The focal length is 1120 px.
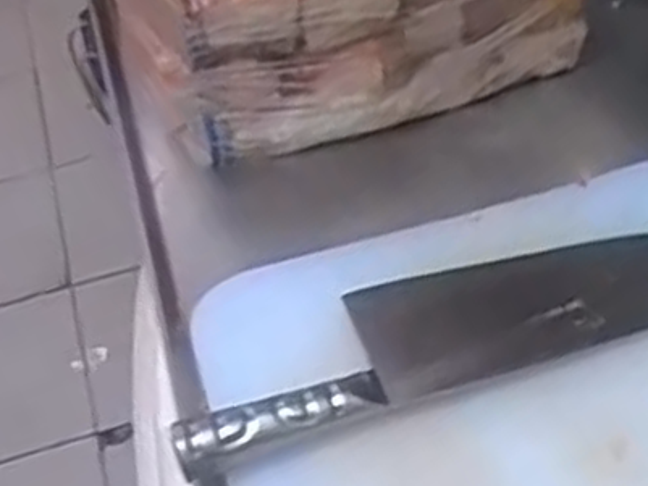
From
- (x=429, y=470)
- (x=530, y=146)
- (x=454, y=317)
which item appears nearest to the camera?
(x=429, y=470)

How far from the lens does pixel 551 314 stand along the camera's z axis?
0.630 m

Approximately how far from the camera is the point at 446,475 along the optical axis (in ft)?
1.892

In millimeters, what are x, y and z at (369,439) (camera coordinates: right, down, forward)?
(24, 104, 590)

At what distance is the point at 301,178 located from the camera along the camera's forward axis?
2.659 ft

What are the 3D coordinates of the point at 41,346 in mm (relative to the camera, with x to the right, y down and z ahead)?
(-479, 175, 1921)

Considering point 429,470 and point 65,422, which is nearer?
point 429,470

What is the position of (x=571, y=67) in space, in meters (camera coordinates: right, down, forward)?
(0.182, -0.129, 0.814)

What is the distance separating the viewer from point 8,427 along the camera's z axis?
1.935 meters

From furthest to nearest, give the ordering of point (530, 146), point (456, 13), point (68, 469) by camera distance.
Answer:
point (68, 469) → point (530, 146) → point (456, 13)

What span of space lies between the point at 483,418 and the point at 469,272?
103mm

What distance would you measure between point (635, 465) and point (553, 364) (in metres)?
0.073

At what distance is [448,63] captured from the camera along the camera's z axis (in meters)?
0.759

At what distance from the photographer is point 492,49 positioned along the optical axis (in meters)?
0.766

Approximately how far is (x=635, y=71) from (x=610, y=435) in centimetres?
35.9

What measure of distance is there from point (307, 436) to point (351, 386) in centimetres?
3.6

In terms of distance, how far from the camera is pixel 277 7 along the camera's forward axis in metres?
0.681

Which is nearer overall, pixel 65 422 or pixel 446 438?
pixel 446 438

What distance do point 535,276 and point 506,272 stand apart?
17mm

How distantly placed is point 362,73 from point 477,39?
0.279 feet

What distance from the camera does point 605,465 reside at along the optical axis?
0.569 meters

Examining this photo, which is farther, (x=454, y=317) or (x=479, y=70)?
(x=479, y=70)

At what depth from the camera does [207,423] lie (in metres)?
0.581
